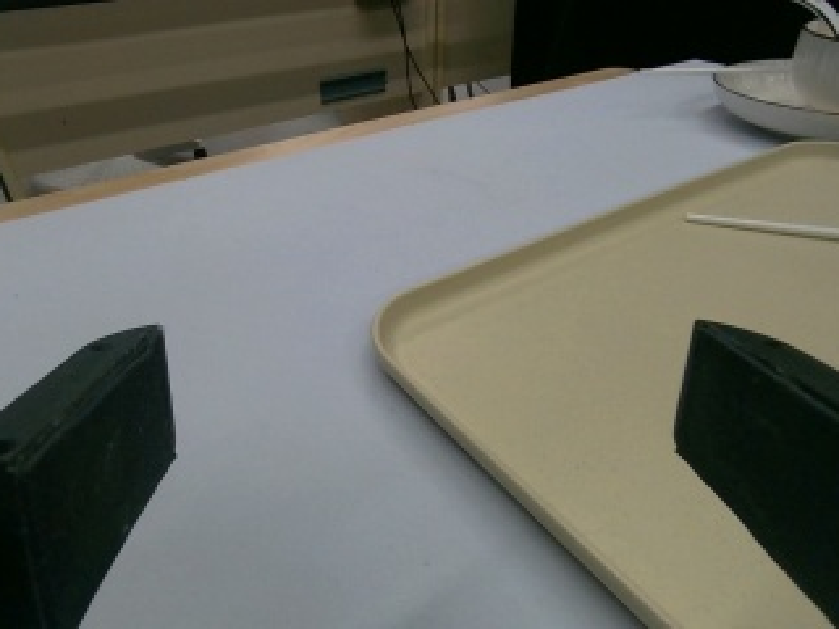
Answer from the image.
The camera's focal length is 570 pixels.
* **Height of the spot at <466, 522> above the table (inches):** 0
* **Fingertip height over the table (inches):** 3
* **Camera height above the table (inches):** 6
